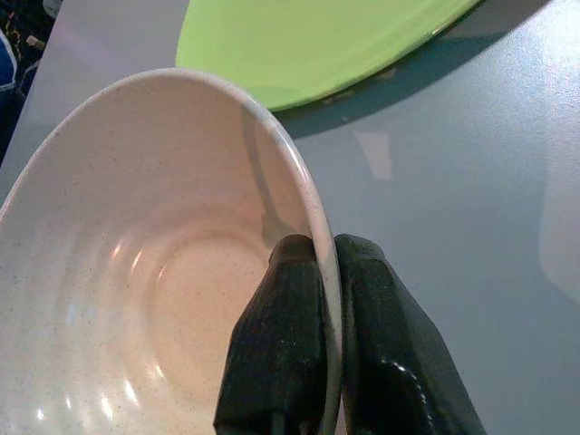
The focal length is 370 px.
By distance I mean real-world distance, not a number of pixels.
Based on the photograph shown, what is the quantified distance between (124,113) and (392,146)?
0.10 metres

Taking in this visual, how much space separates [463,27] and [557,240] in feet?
0.28

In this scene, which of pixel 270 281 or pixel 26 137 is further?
pixel 26 137

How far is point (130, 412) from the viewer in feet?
0.51

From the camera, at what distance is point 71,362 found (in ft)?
0.54

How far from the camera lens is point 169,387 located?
158mm

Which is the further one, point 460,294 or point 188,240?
point 188,240

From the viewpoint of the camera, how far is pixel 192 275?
16.2 cm

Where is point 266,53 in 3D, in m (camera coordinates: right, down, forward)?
(-0.014, -0.088, 0.195)

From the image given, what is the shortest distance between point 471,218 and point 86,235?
16.3 centimetres

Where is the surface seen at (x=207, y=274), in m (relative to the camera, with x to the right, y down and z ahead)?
(-0.037, 0.024, 0.158)

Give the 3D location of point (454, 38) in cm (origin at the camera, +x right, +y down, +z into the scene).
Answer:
(6.1, -6.8, 13.8)

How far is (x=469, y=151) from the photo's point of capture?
126mm

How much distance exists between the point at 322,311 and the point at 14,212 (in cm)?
15.4

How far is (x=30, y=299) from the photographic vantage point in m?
0.16

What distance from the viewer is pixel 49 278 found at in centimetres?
16.8

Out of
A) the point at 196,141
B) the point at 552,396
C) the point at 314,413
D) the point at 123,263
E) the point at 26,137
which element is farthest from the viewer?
the point at 26,137

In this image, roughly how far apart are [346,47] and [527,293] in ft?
0.39

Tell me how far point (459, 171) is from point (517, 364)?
0.06 meters

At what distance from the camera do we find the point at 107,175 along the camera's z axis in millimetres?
160

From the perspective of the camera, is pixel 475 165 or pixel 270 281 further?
pixel 475 165

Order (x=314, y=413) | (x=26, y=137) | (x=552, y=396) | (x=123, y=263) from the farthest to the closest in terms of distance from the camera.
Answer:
(x=26, y=137), (x=123, y=263), (x=552, y=396), (x=314, y=413)

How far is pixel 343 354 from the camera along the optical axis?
70 millimetres
